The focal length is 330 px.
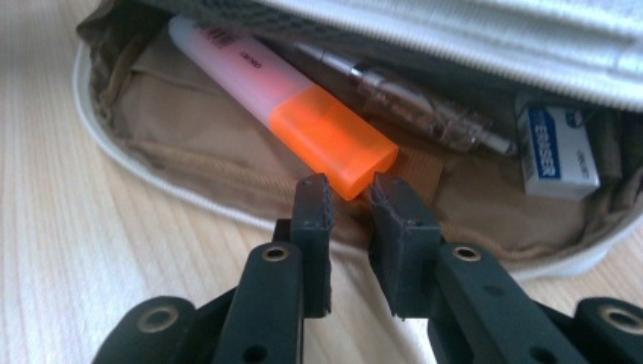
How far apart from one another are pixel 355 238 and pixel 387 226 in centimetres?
3.7

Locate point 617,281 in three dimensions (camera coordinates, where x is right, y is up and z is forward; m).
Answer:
(0.099, -0.033, 0.109)

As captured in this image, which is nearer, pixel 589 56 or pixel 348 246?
pixel 589 56

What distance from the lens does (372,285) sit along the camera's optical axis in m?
0.113

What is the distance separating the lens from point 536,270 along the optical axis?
106mm

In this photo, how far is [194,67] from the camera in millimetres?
151

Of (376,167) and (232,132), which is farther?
(232,132)

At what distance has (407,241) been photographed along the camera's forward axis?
0.234 ft

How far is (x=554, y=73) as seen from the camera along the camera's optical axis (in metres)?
0.068

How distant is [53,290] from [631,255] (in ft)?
0.672

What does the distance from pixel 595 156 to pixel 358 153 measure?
0.280 ft

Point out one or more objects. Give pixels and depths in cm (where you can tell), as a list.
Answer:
- clear pen (402,97)
- eraser (557,152): 11.3 cm

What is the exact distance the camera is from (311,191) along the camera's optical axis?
87 mm

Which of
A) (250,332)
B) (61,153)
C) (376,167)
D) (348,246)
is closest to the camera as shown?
(250,332)

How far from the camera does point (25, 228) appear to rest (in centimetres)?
13.1

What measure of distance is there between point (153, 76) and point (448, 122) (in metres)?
0.130

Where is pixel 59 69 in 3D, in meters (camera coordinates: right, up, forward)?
(-0.137, 0.059, 0.171)

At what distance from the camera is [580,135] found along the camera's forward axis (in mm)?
115
